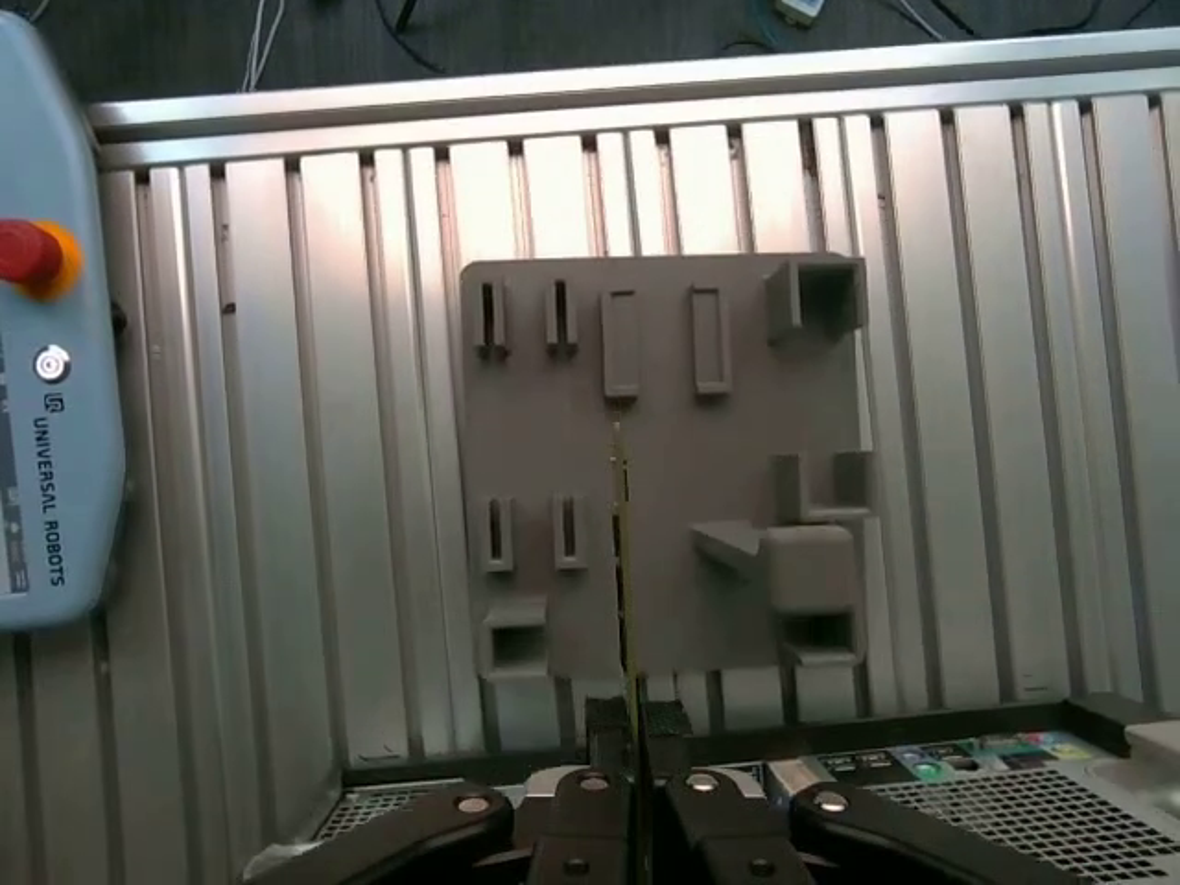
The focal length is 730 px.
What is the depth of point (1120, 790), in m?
0.304
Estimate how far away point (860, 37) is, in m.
1.260
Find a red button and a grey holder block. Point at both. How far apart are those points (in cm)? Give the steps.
Red button: pixel (30, 253), depth ≈ 32.3 cm
Grey holder block: pixel (830, 489), depth ≈ 38.1 cm
Offset across the image ≈ 39.1 cm
Depth offset = 38.1 - 32.3 = 5.8 cm
Straight-line distance = √(offset across the image² + depth offset²) = √(39.1² + 5.8²) = 39.5 cm
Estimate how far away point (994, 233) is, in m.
0.398
